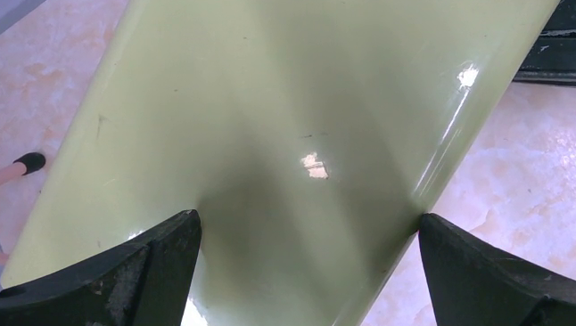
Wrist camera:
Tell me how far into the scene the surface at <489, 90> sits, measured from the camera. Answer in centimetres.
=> 13.0 centimetres
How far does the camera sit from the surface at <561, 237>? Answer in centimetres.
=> 27.9 centimetres
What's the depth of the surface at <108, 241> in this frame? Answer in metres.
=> 0.163 metres
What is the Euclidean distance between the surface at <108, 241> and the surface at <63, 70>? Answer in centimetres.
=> 32.8 centimetres
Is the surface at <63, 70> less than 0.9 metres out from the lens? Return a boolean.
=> true
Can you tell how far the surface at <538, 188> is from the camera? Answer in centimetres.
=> 28.5 centimetres
